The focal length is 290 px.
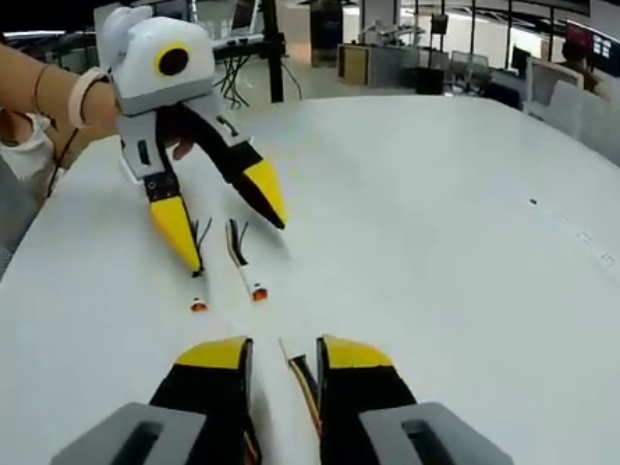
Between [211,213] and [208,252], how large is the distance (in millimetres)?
56

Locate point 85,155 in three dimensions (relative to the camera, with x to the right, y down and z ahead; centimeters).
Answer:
(-40.3, -13.5, 40.4)

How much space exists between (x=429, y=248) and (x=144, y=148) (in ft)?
0.781

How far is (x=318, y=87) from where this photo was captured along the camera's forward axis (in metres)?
4.202

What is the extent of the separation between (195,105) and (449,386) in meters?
0.263

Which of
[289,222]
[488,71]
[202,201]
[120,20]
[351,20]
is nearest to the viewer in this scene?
[120,20]

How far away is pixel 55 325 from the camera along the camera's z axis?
0.147m

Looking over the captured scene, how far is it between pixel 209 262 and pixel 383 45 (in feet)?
17.720

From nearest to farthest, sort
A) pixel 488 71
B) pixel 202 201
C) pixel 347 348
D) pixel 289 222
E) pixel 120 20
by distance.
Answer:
pixel 347 348 < pixel 120 20 < pixel 289 222 < pixel 202 201 < pixel 488 71

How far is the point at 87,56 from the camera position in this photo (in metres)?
3.825

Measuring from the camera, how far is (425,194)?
11.87 inches

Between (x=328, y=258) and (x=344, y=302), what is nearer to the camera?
(x=344, y=302)

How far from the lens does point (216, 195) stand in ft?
0.957

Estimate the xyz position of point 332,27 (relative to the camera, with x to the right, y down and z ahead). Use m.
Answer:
(0.559, -4.060, 4.818)

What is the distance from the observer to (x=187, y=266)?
0.687 feet

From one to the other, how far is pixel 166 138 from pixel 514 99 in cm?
417.3

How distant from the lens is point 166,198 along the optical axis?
178 millimetres

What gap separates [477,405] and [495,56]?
616.6cm

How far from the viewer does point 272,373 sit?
5.80 inches

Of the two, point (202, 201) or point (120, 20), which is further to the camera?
point (202, 201)

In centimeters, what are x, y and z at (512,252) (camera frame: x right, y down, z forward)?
(18.6, 2.2, 22.4)

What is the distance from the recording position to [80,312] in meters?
0.161

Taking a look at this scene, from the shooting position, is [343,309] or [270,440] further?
[343,309]
